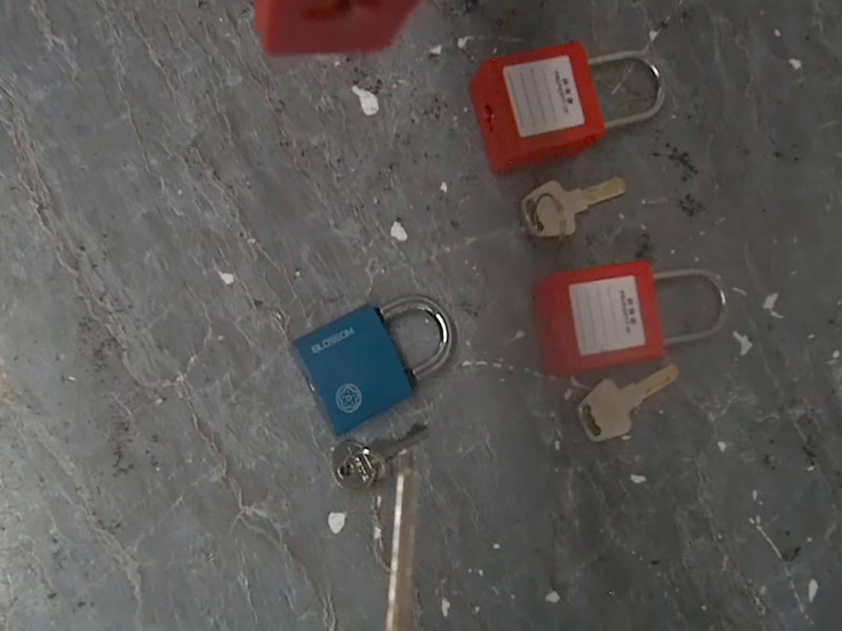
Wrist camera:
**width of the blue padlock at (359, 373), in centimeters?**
3.7

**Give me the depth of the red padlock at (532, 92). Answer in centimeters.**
27.1

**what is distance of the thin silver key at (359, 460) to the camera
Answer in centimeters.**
26.6

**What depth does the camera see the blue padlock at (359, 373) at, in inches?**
10.0

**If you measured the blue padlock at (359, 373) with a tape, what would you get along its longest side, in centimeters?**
6.3

